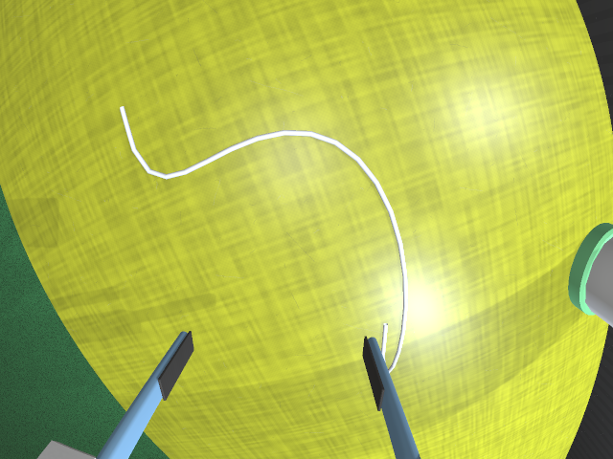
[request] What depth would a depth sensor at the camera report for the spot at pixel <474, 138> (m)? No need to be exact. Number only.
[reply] 0.19
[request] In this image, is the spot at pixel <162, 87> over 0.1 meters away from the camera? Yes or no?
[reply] yes
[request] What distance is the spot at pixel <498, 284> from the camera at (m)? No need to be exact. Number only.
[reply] 0.22
